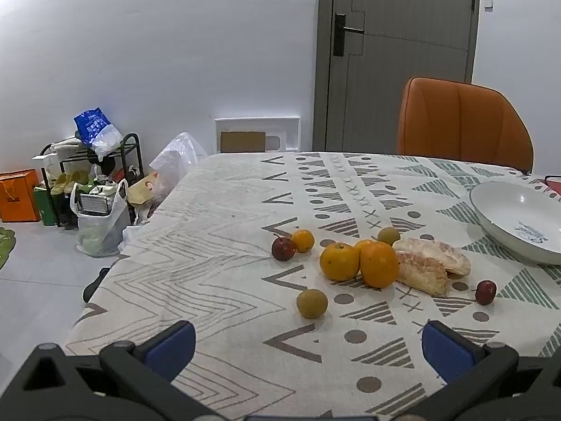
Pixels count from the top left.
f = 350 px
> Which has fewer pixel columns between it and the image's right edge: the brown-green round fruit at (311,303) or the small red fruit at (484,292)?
the small red fruit
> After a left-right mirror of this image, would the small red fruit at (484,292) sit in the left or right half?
left
